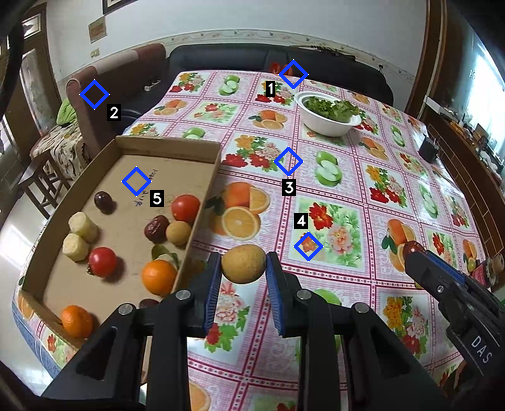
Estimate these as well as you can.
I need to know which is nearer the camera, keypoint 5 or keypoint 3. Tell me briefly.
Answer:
The closer one is keypoint 5.
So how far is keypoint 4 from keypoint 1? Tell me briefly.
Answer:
I'd say 1.363 m.
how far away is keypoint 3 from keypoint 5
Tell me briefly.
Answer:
Looks like 0.239 m.
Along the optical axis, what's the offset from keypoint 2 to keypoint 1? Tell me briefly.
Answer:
0.311 m, approximately.
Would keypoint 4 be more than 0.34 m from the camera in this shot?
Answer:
no
